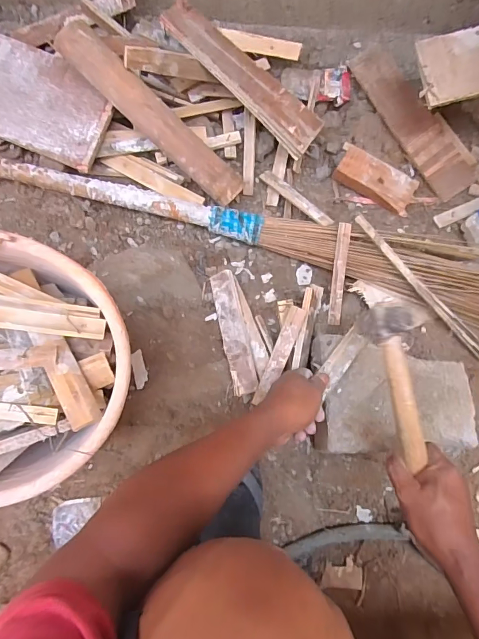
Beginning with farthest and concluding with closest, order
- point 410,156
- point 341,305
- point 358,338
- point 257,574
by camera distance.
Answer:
point 410,156 → point 341,305 → point 358,338 → point 257,574

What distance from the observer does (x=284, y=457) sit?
656 millimetres

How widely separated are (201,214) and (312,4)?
0.415 metres

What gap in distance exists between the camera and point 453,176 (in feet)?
2.523

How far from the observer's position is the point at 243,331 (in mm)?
642

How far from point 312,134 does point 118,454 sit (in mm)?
615

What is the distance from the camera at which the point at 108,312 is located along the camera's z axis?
0.434m

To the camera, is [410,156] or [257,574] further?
[410,156]

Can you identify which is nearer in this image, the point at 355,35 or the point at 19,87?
the point at 19,87

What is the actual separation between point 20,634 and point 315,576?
1.774ft

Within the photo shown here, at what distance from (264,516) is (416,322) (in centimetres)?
40.5

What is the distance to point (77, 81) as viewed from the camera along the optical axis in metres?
0.685

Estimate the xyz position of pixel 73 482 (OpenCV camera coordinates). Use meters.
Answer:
(-0.259, 0.254, 0.641)

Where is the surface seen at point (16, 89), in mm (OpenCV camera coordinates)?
(-379, -390, 697)

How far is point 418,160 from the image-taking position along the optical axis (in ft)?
2.504

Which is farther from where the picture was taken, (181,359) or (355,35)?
(355,35)

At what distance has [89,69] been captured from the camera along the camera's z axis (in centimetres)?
62.2

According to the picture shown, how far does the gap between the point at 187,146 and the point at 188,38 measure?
165 mm

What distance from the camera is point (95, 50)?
59.7cm

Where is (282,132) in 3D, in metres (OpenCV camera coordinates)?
(0.072, -0.315, 0.693)

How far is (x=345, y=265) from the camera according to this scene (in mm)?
671

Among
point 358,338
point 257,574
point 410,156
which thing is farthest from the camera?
point 410,156

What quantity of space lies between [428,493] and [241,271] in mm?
429
